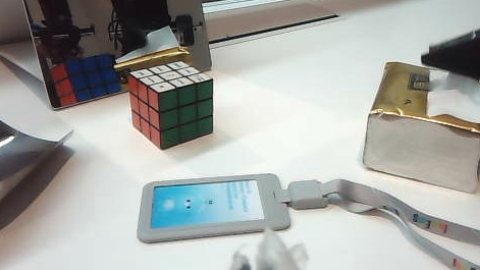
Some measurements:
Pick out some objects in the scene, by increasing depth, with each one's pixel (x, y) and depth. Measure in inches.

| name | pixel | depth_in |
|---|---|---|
| Rubik's cube | [171, 104] | 16.3 |
| Rubik's cube | [80, 79] | 19.4 |

